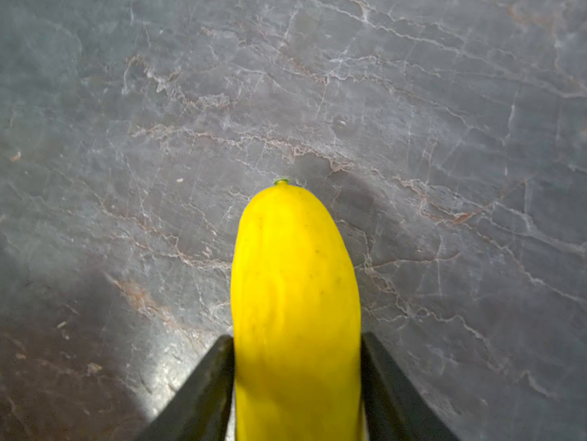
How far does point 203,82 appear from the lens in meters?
0.16

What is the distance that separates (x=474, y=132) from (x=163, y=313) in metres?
0.19

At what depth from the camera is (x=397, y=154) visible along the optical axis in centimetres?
13.5

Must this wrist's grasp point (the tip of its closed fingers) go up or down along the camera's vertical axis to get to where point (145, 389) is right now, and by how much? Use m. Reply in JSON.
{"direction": "down", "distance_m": 0.036}

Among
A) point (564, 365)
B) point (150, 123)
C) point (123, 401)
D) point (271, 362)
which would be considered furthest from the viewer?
point (150, 123)

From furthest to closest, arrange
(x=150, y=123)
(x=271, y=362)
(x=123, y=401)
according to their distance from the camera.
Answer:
(x=150, y=123) > (x=123, y=401) > (x=271, y=362)

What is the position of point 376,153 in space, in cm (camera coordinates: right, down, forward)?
(4.7, -3.6, 13.7)

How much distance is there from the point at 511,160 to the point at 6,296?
29.7 centimetres

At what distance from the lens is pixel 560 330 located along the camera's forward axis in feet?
0.37

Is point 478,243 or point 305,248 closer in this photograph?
point 305,248

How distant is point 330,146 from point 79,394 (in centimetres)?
18.6

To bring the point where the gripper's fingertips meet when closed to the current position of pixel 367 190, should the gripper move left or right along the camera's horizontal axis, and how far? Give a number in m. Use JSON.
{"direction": "right", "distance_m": 0.040}

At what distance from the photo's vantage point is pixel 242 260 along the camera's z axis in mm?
94

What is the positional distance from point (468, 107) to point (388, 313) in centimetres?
11.5

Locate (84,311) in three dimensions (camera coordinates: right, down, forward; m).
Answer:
(-0.119, 0.048, 0.144)

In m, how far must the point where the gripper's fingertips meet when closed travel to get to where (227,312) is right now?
0.05

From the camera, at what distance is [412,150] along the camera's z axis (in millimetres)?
135

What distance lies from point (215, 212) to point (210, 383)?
87 millimetres

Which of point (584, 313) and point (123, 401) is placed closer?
point (584, 313)

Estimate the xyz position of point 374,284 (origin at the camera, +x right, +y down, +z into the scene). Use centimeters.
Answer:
(4.1, 3.1, 12.7)

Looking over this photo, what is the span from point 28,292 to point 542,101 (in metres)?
0.31

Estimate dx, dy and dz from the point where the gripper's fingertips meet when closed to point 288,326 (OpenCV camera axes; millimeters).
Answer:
(-2, -16, -17)

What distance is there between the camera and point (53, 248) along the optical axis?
15.3 cm

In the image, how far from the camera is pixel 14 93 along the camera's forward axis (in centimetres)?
17.7

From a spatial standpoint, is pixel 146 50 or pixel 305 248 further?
pixel 146 50

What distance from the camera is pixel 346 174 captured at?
13.7cm

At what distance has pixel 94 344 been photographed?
141 mm
